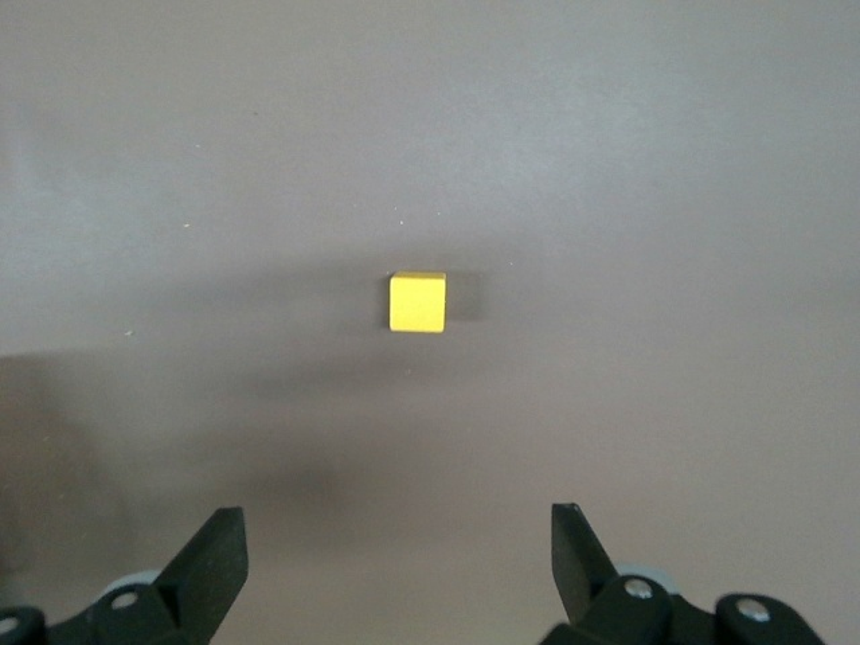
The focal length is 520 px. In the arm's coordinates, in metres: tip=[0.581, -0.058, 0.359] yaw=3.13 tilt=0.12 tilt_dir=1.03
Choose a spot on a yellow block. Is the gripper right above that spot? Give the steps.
Yellow block: at (417, 292)
Where the gripper would land: (438, 313)
Gap right in the image ≈ -0.020 m
Gap up in the image ≈ 0.019 m
Image right, in the arm's axes = (cos(yaw), sin(yaw)) = (cos(3.13), sin(3.13)) = (-1.000, 0.012)
Image up, in the arm's axes = (-sin(yaw), cos(yaw)) = (-0.012, -1.000)
Move = gap right · image right + gap up · image up = -0.020 · (-1.000, 0.012) + 0.019 · (-0.012, -1.000) = (0.020, -0.019) m
Target = tip + move = (0.581, -0.058) + (0.020, -0.019) = (0.601, -0.077) m
Length of the move = √(0.020² + (-0.019)²) = 0.028 m
Lined up (within 0.02 m)? 0.028 ≥ 0.02, so no
